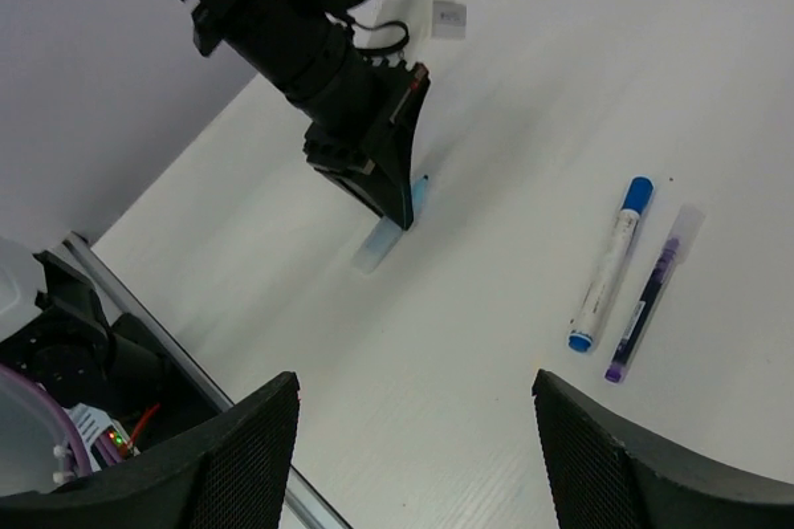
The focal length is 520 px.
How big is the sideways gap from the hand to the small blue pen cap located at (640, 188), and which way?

0.165 metres to the right

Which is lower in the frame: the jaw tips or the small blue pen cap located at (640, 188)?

the jaw tips

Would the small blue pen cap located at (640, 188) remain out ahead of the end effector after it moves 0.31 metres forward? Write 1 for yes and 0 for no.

0

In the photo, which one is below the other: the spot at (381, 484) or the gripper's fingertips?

the spot at (381, 484)

